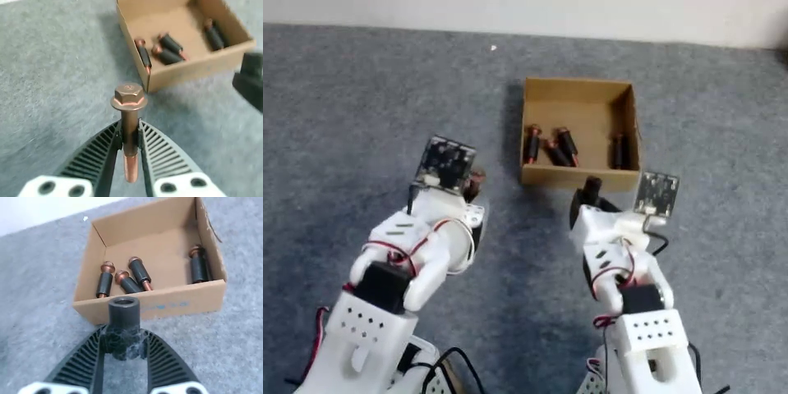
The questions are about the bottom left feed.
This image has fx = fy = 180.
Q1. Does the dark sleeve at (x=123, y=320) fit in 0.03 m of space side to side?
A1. Yes.

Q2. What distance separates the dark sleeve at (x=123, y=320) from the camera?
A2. About 0.093 m.

